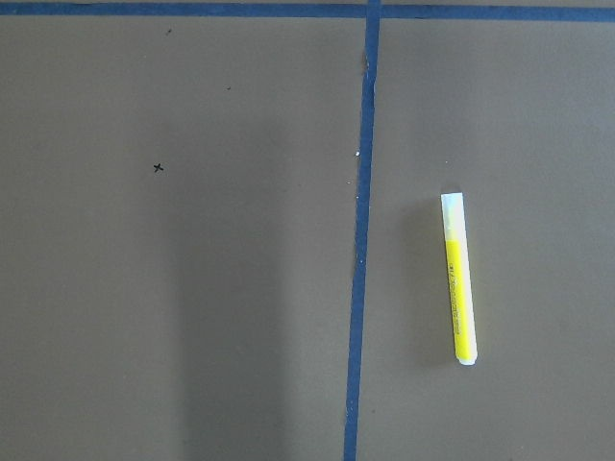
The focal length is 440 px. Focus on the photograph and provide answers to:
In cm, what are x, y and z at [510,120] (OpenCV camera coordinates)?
(15.2, -8.2, 33.5)

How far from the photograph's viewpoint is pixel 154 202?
0.36 meters

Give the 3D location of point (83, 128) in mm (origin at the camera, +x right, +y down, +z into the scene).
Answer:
(-183, -82, 359)

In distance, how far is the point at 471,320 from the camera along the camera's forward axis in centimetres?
34.3

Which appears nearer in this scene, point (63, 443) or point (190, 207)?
point (190, 207)

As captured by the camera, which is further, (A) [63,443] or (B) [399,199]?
(A) [63,443]

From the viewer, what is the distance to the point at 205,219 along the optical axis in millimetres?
358

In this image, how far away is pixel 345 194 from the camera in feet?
1.14

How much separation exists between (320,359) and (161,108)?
239 mm

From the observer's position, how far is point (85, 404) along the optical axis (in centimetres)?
37.8

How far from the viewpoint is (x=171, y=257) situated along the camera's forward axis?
36.3 cm

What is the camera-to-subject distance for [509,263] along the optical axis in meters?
0.34

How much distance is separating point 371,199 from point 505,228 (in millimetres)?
105

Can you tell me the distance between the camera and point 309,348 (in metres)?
0.36

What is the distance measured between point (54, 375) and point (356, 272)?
0.889 feet

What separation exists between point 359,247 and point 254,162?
10.7cm

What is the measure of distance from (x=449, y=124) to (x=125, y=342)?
315 millimetres

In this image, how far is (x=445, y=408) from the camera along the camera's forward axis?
0.36 metres

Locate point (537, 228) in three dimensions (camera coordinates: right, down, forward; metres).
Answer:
(0.175, -0.001, 0.340)

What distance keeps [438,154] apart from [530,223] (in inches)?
3.47

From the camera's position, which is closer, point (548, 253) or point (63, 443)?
point (548, 253)
